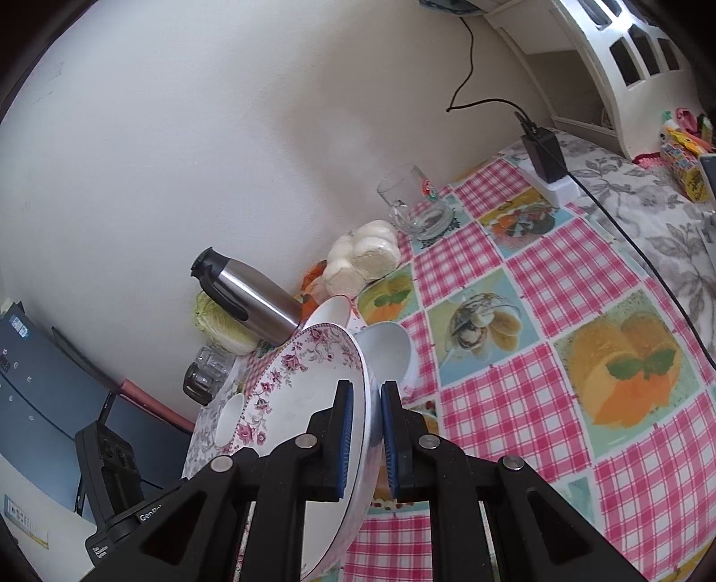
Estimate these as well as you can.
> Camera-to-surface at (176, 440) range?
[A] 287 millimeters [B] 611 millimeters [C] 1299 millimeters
C
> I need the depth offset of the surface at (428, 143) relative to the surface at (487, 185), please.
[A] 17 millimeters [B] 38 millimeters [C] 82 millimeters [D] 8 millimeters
C
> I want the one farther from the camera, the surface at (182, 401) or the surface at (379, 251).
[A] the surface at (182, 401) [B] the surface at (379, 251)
A
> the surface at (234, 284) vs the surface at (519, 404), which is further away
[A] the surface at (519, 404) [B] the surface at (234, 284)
B
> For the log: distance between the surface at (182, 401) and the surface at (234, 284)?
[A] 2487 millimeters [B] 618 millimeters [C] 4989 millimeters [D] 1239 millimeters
D
